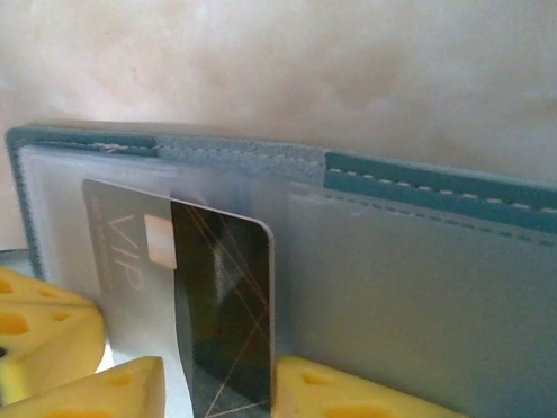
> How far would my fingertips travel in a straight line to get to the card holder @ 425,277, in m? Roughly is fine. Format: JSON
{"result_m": 0.05}
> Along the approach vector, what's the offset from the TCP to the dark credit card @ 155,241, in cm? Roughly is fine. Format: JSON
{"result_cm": 2}
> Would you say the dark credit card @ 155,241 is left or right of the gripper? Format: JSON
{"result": "left"}
